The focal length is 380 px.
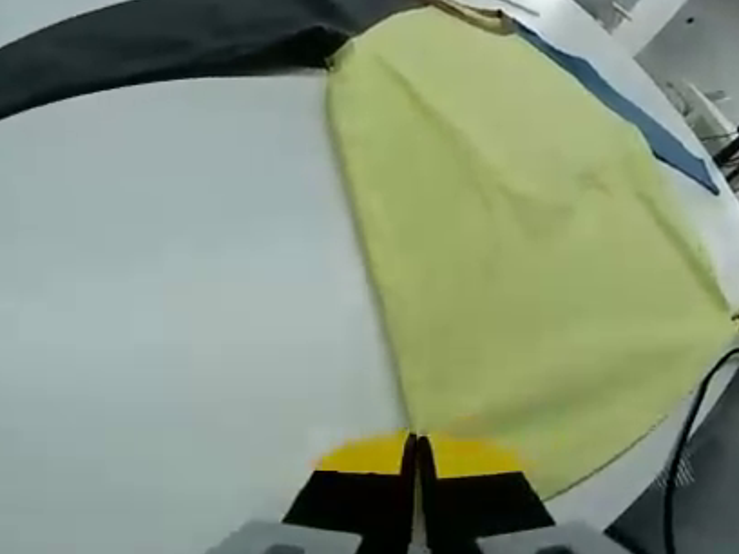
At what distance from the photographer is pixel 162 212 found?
0.427ft

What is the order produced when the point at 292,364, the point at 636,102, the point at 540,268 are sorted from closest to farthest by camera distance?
the point at 292,364 < the point at 540,268 < the point at 636,102

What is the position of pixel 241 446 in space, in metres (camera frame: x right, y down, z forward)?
(-0.040, 0.052, 0.105)

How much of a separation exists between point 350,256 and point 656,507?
20.9 cm

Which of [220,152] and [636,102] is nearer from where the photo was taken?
[220,152]

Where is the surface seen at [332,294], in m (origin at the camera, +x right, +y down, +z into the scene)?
(-0.014, 0.006, 0.138)

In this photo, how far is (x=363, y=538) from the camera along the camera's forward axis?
2.36 inches

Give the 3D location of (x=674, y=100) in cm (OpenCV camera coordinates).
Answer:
(228.0, -136.7, 197.3)

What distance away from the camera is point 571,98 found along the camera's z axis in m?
0.302

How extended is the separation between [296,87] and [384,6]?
0.158m

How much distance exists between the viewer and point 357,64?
20.1 cm

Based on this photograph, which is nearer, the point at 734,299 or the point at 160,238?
the point at 160,238

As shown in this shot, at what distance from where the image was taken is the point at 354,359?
0.130 m

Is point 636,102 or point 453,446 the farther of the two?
point 636,102

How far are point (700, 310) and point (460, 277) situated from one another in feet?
0.796

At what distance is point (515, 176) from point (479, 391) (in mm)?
130

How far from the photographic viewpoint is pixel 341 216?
0.156 metres

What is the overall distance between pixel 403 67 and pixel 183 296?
191mm

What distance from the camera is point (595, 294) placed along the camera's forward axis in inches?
7.26

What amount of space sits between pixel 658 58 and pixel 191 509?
5.514 meters

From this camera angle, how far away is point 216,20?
19.3cm

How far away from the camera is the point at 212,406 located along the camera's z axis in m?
0.107

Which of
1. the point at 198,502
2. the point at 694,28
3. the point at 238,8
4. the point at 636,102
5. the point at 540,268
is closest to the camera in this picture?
the point at 198,502
